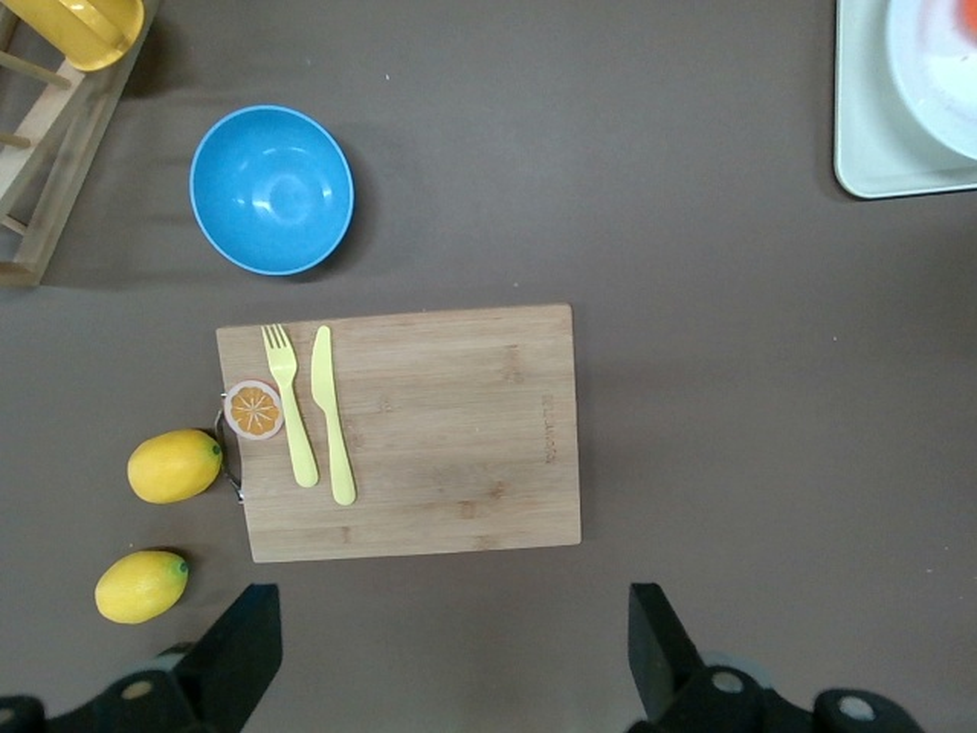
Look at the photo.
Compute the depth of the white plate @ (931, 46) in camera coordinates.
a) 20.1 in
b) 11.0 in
a
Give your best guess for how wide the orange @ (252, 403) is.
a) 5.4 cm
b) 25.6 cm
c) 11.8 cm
a
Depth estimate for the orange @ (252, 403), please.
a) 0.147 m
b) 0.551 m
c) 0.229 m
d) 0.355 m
b
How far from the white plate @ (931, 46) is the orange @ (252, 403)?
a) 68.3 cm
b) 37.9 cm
a
